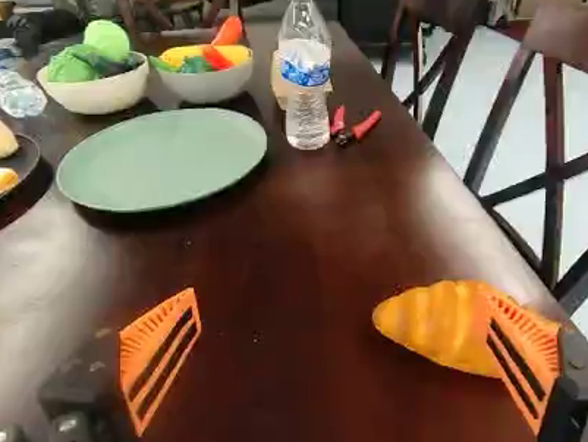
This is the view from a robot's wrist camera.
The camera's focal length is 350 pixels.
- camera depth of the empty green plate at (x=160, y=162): 48 centimeters
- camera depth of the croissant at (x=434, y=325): 23 centimeters
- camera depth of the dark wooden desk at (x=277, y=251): 35 centimeters
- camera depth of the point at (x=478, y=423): 21 centimeters
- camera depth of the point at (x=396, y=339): 25 centimeters
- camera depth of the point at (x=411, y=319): 24 centimeters
